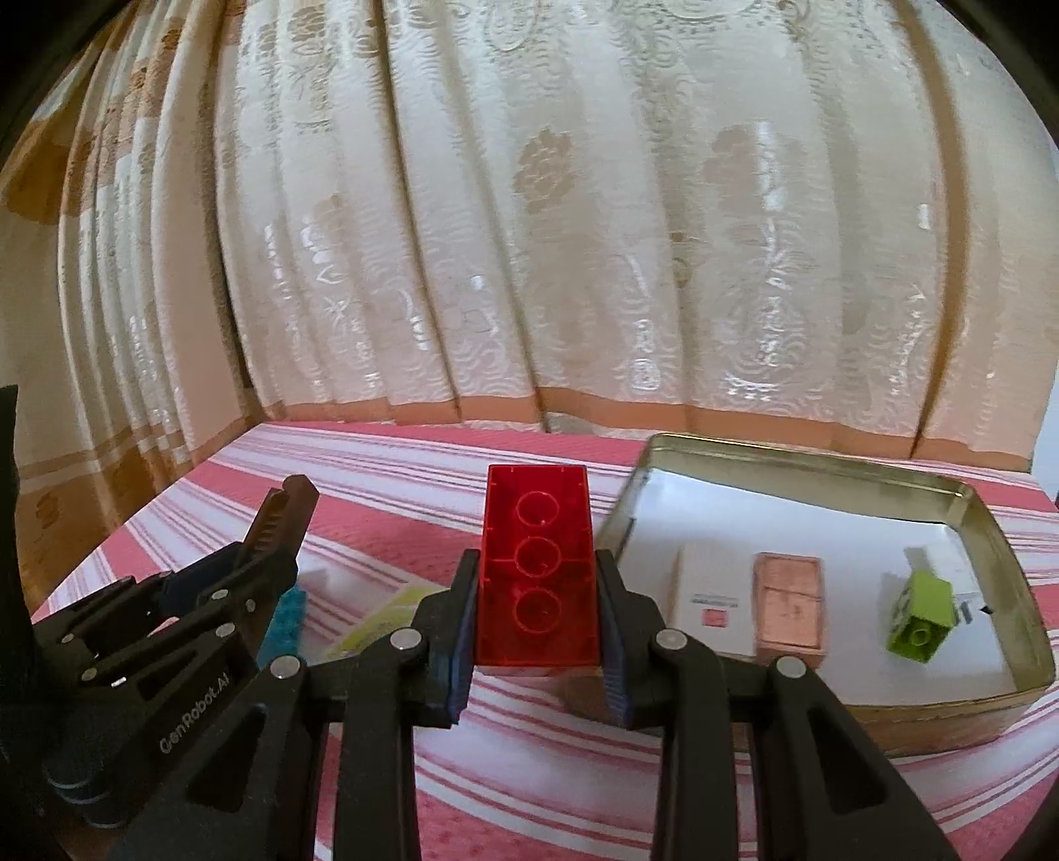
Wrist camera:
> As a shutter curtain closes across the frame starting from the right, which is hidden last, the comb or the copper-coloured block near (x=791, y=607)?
the comb
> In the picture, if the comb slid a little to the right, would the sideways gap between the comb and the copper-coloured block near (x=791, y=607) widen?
no
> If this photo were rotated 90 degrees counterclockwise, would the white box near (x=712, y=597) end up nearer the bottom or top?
top
